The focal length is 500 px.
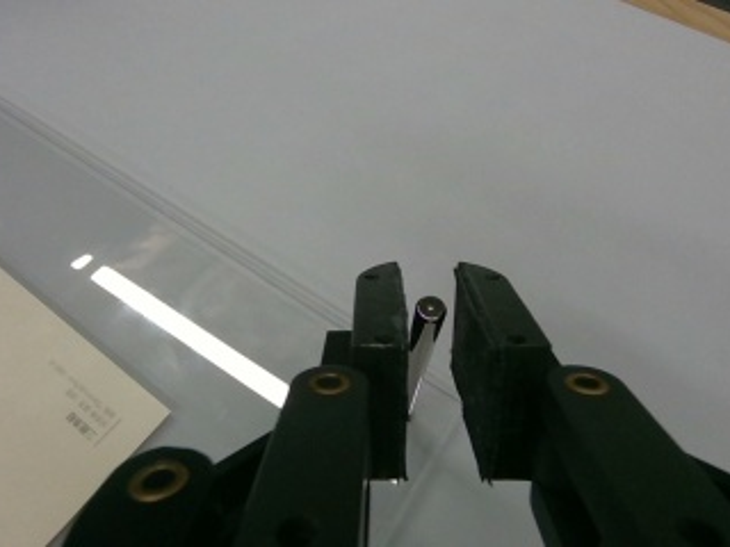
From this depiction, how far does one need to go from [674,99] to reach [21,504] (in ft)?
0.960

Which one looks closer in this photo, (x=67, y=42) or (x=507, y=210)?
(x=507, y=210)

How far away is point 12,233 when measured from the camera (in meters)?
0.181

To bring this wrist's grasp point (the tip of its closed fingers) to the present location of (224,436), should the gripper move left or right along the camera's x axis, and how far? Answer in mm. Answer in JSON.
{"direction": "left", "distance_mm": 54}

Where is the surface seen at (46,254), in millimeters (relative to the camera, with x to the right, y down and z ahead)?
(-111, -7, 177)

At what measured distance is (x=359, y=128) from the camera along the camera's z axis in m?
0.212

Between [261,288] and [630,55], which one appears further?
[630,55]

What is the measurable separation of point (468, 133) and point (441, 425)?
0.416 feet

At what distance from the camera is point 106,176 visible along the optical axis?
0.641 feet

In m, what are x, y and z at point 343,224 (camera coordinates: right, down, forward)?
(-0.008, -0.018, 0.186)

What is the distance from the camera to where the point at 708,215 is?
19.2cm

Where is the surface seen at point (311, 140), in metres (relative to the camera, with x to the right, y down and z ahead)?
(-0.022, -0.056, 0.208)

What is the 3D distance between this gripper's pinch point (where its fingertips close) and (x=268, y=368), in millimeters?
67

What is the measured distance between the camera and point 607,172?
203 mm

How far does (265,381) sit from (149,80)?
15.3 centimetres

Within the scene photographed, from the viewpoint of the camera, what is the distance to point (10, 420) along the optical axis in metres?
0.147

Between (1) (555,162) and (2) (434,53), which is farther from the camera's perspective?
(2) (434,53)

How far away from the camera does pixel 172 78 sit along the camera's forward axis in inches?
8.85

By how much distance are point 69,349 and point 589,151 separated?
210 mm

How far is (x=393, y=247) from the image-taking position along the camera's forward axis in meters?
0.181

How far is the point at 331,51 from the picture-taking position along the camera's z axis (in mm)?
238

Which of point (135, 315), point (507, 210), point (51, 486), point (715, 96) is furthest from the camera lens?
point (715, 96)

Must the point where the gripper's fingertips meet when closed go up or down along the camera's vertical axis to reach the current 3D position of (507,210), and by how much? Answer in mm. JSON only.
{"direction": "up", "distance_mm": 31}

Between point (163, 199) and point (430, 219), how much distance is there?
0.101 metres

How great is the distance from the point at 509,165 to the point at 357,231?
0.237 feet

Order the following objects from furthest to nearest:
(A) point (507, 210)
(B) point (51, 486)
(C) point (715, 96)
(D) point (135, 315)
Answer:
(C) point (715, 96)
(A) point (507, 210)
(D) point (135, 315)
(B) point (51, 486)

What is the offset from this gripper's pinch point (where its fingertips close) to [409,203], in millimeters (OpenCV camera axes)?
(4, -33, 80)
